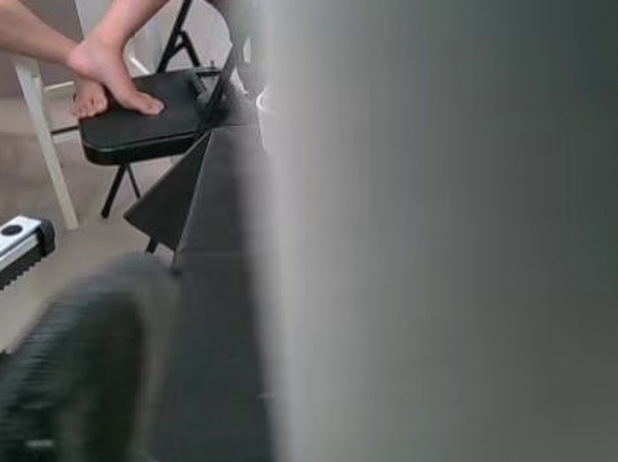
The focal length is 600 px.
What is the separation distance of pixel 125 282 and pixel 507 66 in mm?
60

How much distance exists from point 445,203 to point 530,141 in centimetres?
3.6

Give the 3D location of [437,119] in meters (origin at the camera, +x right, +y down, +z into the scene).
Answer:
(0.015, -0.014, 0.073)

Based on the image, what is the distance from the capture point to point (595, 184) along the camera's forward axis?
2.90 inches

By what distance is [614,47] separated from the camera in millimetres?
61

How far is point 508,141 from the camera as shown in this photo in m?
0.07

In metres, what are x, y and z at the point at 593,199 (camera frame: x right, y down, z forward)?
(0.039, -0.004, 0.085)

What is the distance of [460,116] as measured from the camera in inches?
2.78

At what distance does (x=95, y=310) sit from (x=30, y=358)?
12 millimetres

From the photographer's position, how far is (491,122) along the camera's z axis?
69 millimetres

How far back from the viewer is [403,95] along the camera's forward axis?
0.07 metres

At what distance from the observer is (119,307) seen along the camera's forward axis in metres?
0.08

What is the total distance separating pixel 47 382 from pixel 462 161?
2.12 inches

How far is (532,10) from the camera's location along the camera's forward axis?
0.200 feet

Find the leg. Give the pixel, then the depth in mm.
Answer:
(511, 217), 107 mm
